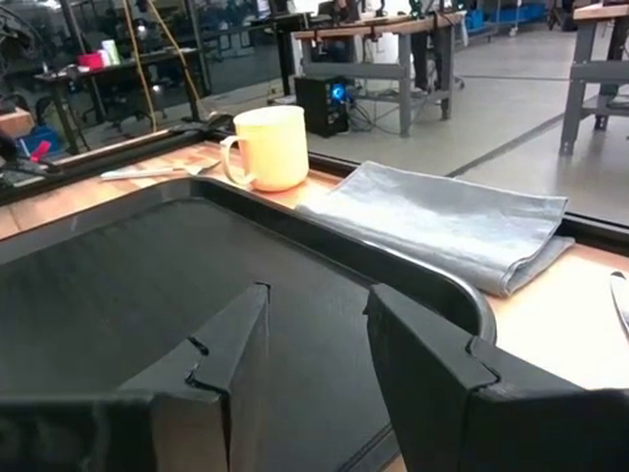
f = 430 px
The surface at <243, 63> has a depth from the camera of 451.9 cm.
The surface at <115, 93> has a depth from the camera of 402.8 cm.
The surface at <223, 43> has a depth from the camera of 434.0 cm.
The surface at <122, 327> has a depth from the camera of 32.2 cm.
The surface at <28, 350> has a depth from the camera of 30.6 cm.
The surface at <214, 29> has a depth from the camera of 424.3 cm.
